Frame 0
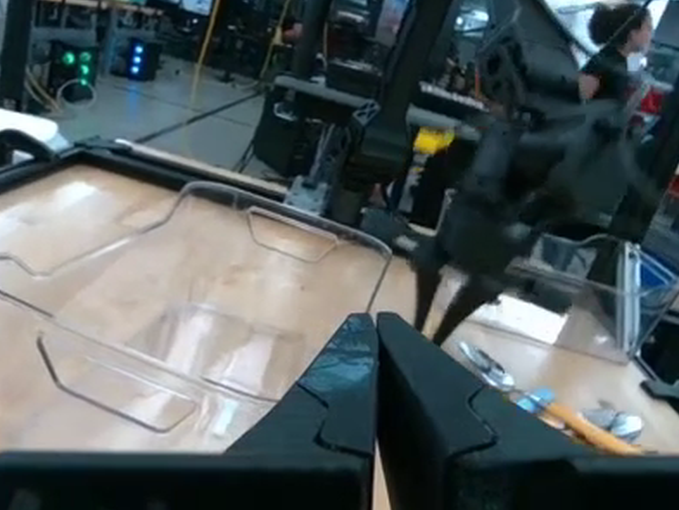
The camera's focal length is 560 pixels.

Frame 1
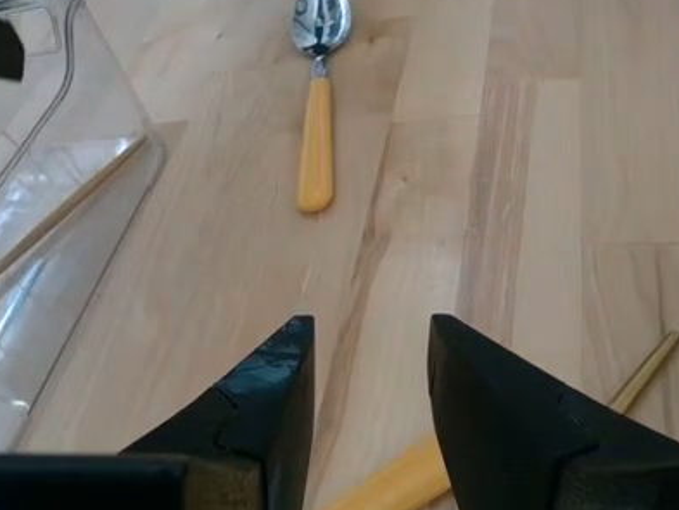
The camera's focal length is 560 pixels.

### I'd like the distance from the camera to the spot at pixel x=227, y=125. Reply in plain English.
The camera depth at the spot at pixel x=227, y=125 is 35.3 cm.

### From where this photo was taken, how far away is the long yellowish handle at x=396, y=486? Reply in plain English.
The distance between the lens and the long yellowish handle at x=396, y=486 is 19.3 cm.

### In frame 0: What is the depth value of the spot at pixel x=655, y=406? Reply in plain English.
The camera is separated from the spot at pixel x=655, y=406 by 56.3 cm.

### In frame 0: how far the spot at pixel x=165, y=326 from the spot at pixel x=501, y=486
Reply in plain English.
Taking depth into account, the spot at pixel x=165, y=326 and the spot at pixel x=501, y=486 are 42.7 cm apart.

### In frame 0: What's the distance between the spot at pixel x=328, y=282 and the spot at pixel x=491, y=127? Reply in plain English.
The vector from the spot at pixel x=328, y=282 to the spot at pixel x=491, y=127 has a length of 24.7 cm.

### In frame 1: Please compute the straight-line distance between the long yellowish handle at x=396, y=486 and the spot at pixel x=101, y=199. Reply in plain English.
Straight-line distance, the long yellowish handle at x=396, y=486 to the spot at pixel x=101, y=199: 25.6 cm.

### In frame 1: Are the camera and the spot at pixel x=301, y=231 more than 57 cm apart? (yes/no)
No

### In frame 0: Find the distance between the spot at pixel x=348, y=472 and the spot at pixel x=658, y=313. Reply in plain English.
In the real scene, the spot at pixel x=348, y=472 and the spot at pixel x=658, y=313 are separated by 71.4 cm, point to point.

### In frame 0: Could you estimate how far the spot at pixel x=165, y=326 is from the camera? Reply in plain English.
The camera depth at the spot at pixel x=165, y=326 is 44.5 cm.

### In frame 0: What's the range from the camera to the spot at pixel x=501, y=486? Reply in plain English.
The spot at pixel x=501, y=486 appears at a camera distance of 4.9 cm.

